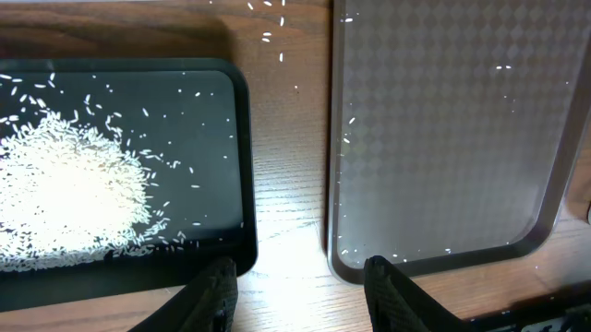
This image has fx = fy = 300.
**Question:** Test item: indicate whether the black tray at pixel (164, 268) is located left or right of the gripper.
**Answer:** Left

**Question:** Please report the distance between the lens and the black tray at pixel (164, 268). Measure in m.
**Answer:** 0.275 meters

